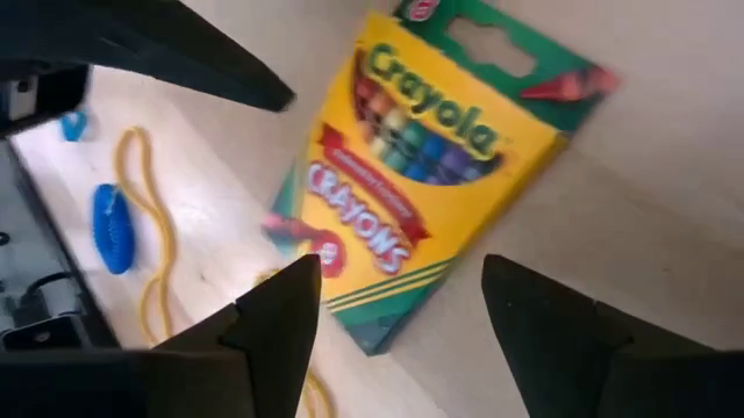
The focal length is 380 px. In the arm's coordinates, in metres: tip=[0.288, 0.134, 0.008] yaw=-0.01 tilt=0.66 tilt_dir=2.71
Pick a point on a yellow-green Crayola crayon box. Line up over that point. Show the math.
Yellow-green Crayola crayon box: at (437, 131)
Where the gripper would land: (430, 260)
Error right in the picture ≈ 0.003 m
Error up in the picture ≈ 0.041 m
Picture right, in the arm's axes = (cos(yaw), sin(yaw)) = (cos(-0.01), sin(-0.01)) = (1.000, -0.010)
Picture up, in the arm's axes = (-sin(yaw), cos(yaw)) = (0.010, 1.000)
Move = error right × picture right + error up × picture up = 0.003 × (1.000, -0.010) + 0.041 × (0.010, 1.000) = (0.003, 0.041) m
Goal = tip + move = (0.288, 0.134) + (0.003, 0.041) = (0.291, 0.175) m
Distance to move = √(0.003² + 0.041²) = 0.041 m
Lined up already (within 0.02 m)? 0.041 ≥ 0.02, so no
